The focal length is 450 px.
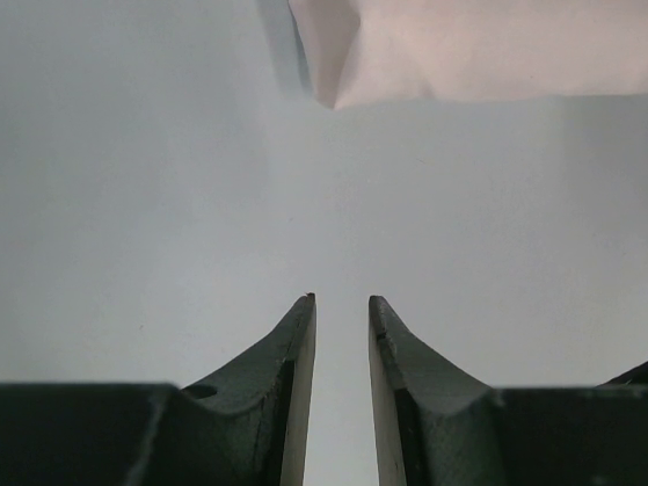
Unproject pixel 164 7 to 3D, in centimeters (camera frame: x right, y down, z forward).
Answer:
(-7.1, -10.5, 20.7)

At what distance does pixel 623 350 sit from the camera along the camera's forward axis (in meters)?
0.399

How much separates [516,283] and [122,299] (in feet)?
0.865

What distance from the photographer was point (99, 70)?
0.679ft

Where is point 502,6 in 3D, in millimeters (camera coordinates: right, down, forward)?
(77, -102, 192)

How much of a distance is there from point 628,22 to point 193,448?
0.869 feet

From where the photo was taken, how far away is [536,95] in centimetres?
23.0

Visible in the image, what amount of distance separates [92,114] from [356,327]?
0.191 metres

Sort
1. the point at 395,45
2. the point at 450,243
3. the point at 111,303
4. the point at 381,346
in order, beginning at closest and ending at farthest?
the point at 381,346
the point at 395,45
the point at 111,303
the point at 450,243

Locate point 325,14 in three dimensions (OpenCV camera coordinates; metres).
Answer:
(0.001, -0.102, 0.204)

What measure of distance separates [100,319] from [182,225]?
0.066m

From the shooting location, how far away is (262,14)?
220 millimetres

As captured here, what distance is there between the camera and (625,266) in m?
0.361

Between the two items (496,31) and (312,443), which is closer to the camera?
(496,31)

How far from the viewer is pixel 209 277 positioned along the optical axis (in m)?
0.254

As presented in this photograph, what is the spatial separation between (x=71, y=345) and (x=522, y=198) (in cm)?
28.9

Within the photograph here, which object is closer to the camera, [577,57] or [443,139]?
[577,57]

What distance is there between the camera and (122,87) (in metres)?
0.212

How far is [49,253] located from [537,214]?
29.9 centimetres

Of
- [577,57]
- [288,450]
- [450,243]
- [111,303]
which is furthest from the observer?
[450,243]

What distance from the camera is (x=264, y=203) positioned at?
251 millimetres

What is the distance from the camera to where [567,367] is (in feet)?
1.249

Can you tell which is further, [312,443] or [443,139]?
[312,443]
